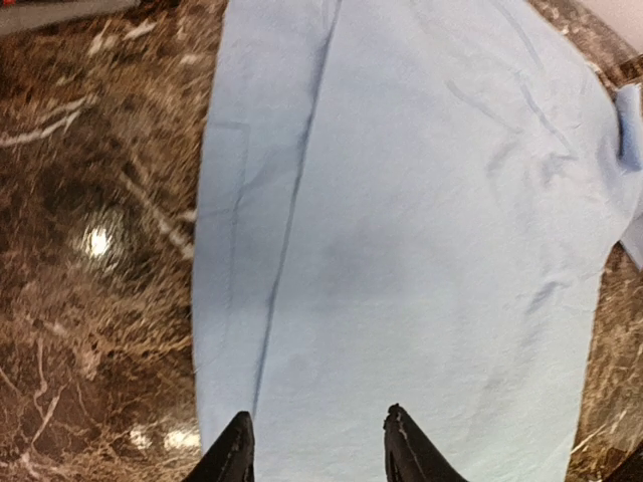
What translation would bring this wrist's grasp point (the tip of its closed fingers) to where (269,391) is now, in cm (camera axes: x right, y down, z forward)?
(-2.5, 2.5, 7.8)

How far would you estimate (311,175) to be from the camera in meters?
0.180

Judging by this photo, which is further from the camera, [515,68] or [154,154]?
[515,68]

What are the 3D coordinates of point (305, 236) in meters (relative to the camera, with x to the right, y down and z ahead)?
(-0.003, -0.003, 0.178)

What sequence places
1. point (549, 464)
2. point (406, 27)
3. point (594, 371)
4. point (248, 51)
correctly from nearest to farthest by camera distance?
point (248, 51), point (406, 27), point (549, 464), point (594, 371)

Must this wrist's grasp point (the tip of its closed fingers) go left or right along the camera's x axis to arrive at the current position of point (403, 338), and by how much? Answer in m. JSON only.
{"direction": "right", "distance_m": 0.050}

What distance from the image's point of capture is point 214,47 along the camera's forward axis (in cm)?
17.6

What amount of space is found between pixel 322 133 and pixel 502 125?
0.483 ft

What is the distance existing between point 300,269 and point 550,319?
0.694 ft

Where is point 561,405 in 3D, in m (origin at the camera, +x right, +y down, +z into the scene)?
(0.229, 0.150, 0.236)

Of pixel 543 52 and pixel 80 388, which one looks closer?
pixel 80 388

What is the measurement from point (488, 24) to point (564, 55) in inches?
5.39

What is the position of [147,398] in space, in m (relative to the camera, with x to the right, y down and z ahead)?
(-0.089, 0.084, 0.158)

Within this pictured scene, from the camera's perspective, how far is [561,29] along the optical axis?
0.916 feet

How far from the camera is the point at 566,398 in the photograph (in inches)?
9.37

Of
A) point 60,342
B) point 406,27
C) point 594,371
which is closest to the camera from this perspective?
point 60,342

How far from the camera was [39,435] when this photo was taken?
5.37 inches

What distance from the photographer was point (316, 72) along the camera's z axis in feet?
0.620

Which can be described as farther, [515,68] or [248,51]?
[515,68]

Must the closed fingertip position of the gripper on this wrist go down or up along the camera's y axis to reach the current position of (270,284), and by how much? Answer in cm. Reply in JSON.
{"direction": "up", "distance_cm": 3.3}

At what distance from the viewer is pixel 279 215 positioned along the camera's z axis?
17.5cm

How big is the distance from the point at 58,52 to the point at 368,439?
0.999ft

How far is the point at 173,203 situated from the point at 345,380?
13.2 centimetres

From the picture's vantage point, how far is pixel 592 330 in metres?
0.255

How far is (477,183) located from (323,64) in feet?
0.414

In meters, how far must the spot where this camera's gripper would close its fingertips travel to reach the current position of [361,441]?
0.113

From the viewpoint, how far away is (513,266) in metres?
0.219
